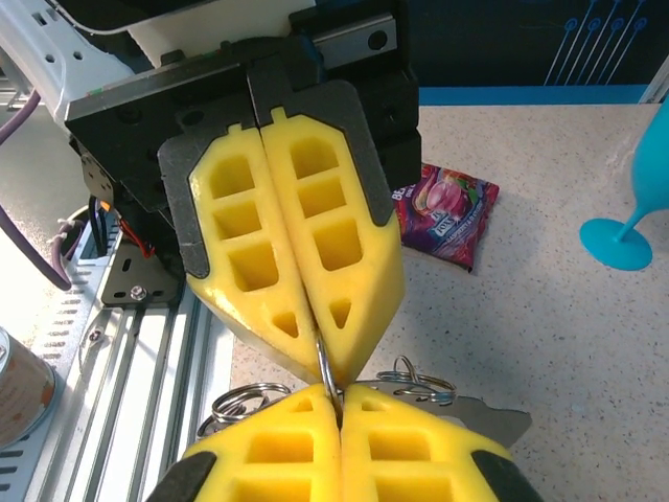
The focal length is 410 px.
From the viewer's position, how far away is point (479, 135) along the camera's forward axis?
574mm

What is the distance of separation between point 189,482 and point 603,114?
0.751 m

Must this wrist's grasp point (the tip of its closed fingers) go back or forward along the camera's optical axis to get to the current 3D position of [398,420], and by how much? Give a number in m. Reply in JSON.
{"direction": "back", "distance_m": 0.020}

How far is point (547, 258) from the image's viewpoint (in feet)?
1.413

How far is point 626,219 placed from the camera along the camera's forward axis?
18.66 inches

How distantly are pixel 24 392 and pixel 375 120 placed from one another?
1.032 ft

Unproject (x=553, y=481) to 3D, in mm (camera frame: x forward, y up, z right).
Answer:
(296, -165, 159)

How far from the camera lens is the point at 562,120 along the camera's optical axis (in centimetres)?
60.4

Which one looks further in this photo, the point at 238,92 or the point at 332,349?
the point at 238,92

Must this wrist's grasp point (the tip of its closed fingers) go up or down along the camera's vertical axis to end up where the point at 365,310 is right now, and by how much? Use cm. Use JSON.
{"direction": "up", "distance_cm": 2.2}

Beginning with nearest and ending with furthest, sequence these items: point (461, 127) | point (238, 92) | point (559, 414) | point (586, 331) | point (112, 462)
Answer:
point (238, 92) → point (112, 462) → point (559, 414) → point (586, 331) → point (461, 127)

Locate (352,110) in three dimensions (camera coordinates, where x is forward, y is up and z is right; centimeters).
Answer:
(10.5, 3.7, 0.4)

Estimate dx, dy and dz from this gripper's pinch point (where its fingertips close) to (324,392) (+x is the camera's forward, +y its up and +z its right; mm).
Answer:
(-7, 6, -4)

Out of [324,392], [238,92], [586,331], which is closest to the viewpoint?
[324,392]

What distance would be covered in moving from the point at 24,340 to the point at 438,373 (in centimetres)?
36.2

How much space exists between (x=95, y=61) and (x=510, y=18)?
1.868 feet

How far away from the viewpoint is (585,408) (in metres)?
0.331

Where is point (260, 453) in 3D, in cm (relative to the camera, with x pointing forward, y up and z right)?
(7.1, -3.5, -1.3)

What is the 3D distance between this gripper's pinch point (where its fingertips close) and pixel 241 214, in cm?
5.1

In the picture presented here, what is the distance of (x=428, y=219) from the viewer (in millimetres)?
423

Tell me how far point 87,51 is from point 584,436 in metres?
0.484

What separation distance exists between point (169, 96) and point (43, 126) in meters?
0.598

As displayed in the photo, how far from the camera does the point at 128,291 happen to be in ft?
1.250

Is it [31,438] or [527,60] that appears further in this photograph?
[527,60]

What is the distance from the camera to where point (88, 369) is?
0.339m

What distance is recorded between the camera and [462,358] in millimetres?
356

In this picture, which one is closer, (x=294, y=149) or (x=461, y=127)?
(x=294, y=149)
